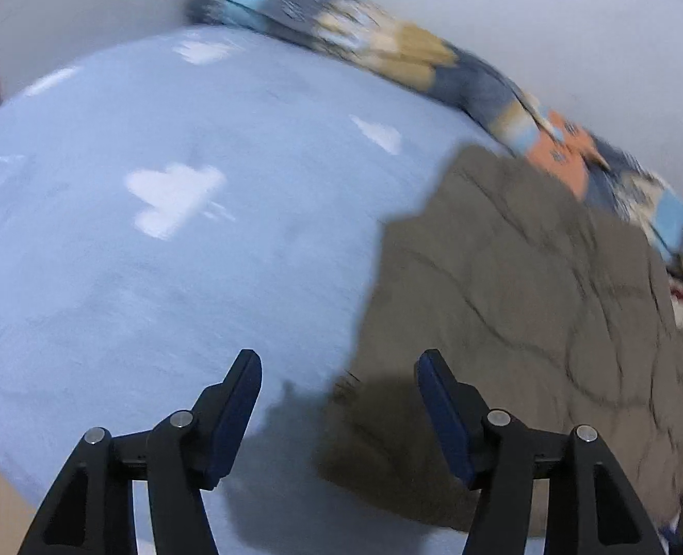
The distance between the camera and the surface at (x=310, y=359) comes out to 20.7 centimeters.
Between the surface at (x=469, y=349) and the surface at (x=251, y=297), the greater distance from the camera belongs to the surface at (x=251, y=297).
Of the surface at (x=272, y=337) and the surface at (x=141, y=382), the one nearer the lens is the surface at (x=141, y=382).
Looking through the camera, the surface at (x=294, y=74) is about 47.1 centimeters away.
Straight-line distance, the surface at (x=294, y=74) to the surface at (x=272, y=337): 47.7 centimeters.
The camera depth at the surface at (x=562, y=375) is 15.9 centimeters.
